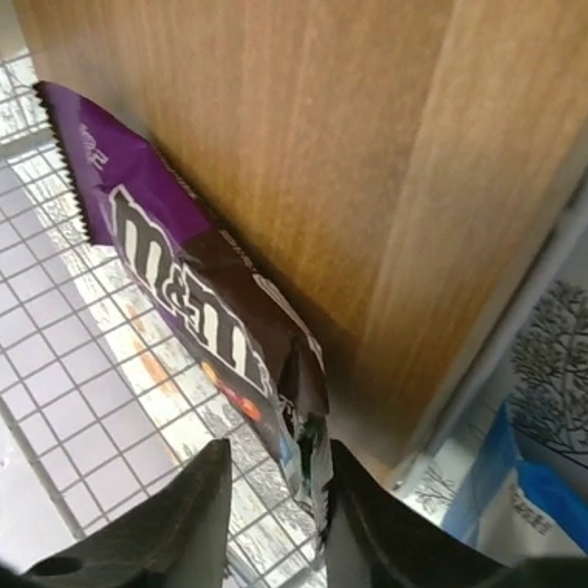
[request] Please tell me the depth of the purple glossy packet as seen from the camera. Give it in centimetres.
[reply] 14.8 centimeters.
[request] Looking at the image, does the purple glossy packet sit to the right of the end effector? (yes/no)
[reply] No.
